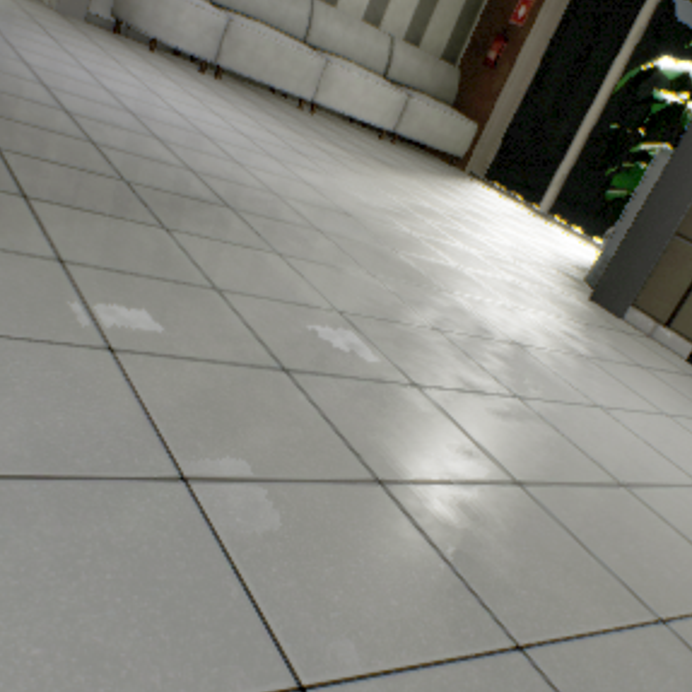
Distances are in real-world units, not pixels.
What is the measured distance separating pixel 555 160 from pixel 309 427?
8.15m

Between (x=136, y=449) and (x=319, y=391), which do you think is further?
(x=319, y=391)

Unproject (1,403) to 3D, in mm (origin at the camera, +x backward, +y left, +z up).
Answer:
(-1446, 657, -114)

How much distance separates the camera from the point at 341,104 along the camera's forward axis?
8.86m

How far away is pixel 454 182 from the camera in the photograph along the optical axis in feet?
28.2

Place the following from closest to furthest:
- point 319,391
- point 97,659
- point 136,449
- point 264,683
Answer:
point 97,659, point 264,683, point 136,449, point 319,391

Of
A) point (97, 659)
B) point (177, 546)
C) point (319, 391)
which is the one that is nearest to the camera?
point (97, 659)

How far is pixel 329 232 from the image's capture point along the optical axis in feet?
12.7

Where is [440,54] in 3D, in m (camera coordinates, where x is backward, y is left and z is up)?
(-10.25, -1.20, 3.73)

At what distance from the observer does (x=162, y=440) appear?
1561 mm

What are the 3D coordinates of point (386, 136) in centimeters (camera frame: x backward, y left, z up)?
(-1036, -52, 272)

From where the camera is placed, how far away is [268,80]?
8.29 metres

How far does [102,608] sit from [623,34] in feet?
30.1

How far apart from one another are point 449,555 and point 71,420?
0.82 meters

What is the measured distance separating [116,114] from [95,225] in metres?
2.07

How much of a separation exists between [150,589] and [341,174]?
15.9 ft

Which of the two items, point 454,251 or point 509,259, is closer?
point 454,251

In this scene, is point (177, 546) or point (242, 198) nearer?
point (177, 546)

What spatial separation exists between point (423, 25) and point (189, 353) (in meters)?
8.98

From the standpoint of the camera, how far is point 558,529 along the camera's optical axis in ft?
6.35

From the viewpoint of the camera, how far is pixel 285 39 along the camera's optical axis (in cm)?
823

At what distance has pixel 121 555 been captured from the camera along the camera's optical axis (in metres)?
1.21

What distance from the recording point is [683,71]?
21.8ft
